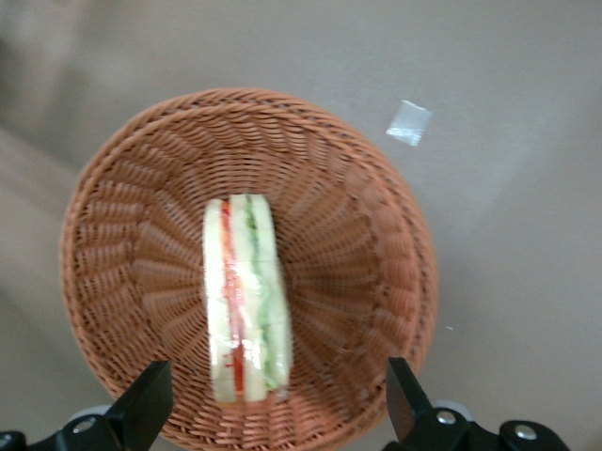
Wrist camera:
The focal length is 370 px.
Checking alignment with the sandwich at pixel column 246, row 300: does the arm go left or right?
The answer is left.

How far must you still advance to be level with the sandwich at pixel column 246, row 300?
Roughly 7.7cm ahead of the tips.

